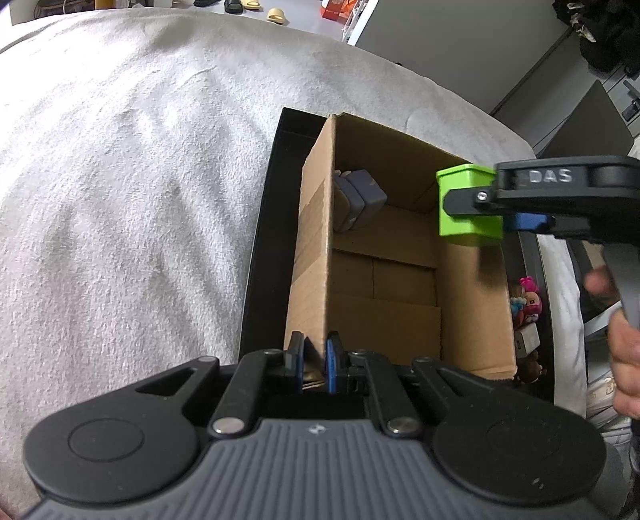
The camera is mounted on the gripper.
**Which has the lower depth value, the spot at pixel (x=544, y=144) or the spot at pixel (x=535, y=454)?**
The spot at pixel (x=535, y=454).

**In this image, is the spot at pixel (x=195, y=57) over 0.1 m away from the camera?**
Yep.

**The spot at pixel (x=104, y=92) vs the spot at pixel (x=196, y=255): is the first one nearer the camera?**
Nope.

**In this picture, how far from the camera is the spot at pixel (x=514, y=237)? In m, please. Roughly is fine.**
Roughly 0.39 m.

**If I'm looking through this camera, how far away is the spot at pixel (x=243, y=177)? In m, please. Roughly is fine.**
Roughly 0.28 m.

**How far apart, point to point, are the spot at pixel (x=195, y=57) and the spot at pixel (x=196, y=255)? In m, please. Roughly is fine.**
Roughly 0.35 m.

